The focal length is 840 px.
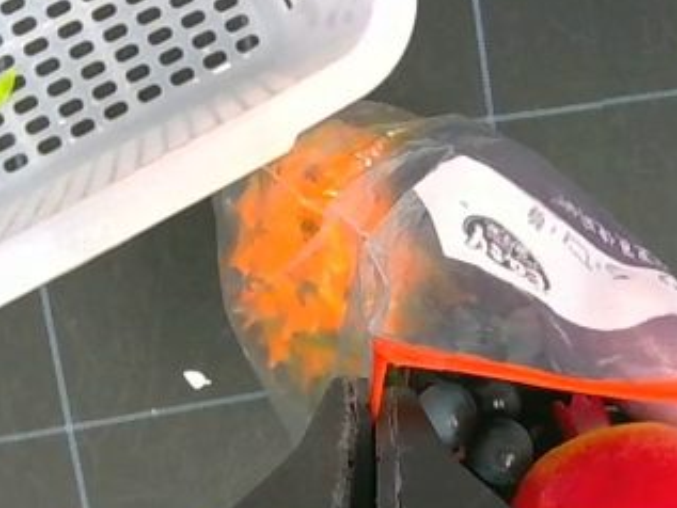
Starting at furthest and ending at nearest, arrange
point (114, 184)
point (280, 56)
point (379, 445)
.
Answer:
point (280, 56)
point (114, 184)
point (379, 445)

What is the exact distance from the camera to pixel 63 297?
1.226 feet

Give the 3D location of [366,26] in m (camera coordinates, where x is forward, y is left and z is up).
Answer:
(0.277, -0.009, 0.074)

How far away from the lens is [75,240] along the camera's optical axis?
0.275m

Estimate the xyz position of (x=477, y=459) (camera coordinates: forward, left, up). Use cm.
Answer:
(21.7, -3.7, -5.4)

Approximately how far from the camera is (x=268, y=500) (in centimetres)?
8.9

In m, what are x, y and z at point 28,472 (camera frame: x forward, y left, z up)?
(0.376, 0.137, -0.097)

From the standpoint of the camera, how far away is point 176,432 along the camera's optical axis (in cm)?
38.0

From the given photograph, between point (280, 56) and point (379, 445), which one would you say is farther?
point (280, 56)

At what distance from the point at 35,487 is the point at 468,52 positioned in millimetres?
276

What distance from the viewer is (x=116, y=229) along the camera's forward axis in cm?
27.6

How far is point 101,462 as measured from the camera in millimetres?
378

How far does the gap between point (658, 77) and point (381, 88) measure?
0.434ft

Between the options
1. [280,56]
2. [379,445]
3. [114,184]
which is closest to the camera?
[379,445]

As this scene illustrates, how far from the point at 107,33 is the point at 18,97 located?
4.6 cm

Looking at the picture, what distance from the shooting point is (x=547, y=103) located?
1.268ft

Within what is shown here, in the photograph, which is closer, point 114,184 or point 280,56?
point 114,184

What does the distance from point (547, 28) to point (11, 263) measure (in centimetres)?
25.3

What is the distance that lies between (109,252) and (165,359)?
0.173 ft

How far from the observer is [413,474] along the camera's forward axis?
0.095 m

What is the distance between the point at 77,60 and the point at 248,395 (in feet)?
0.532

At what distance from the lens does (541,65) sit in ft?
1.266
